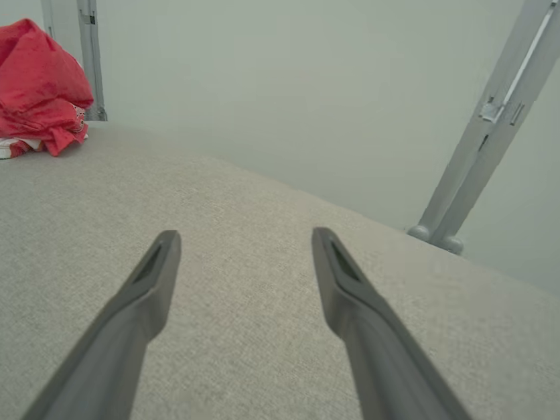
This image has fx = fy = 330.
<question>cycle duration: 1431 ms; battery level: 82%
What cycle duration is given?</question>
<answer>The cycle duration given is 1431 ms.</answer>
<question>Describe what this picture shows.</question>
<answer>A two-fingered gripper is held over a plain, light beige-grey surface, with a crumpled red cloth at the upper left and metal posts against a pale wall behind.</answer>
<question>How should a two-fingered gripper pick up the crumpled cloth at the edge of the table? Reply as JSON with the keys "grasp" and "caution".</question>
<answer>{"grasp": "pinch a raised fold from above and lift slowly", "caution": "the cloth is soft and may unfold or drag as it is lifted"}</answer>
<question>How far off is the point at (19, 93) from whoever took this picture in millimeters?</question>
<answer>343 millimeters</answer>
